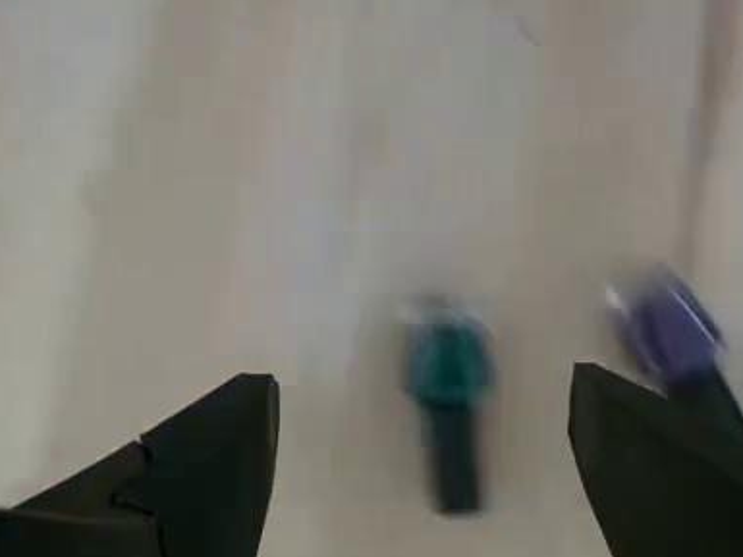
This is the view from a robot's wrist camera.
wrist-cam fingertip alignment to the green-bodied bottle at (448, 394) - 1.5 centimeters to the right and 4.3 centimeters down
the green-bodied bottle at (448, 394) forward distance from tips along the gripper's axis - 7.1 centimeters
